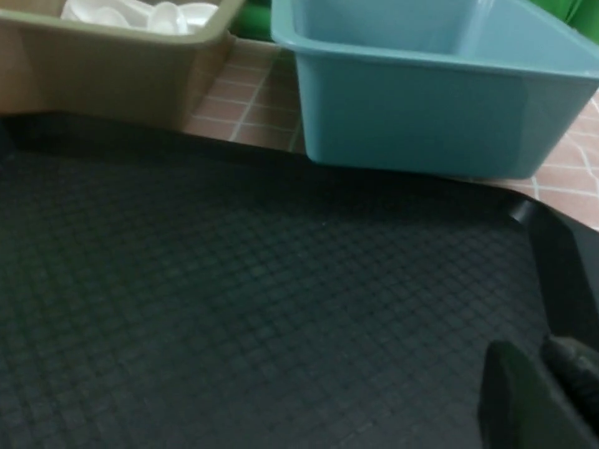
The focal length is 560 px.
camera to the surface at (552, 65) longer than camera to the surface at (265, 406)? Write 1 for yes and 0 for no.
1
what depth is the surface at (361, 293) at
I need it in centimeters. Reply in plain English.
Roughly 32.0 cm.
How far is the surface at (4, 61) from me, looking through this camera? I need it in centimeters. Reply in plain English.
The camera is 40.3 cm from the surface at (4, 61).
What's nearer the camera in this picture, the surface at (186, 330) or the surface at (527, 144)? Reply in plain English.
The closer one is the surface at (186, 330).
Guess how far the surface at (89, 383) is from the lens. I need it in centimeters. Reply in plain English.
Looks like 26.0 cm.
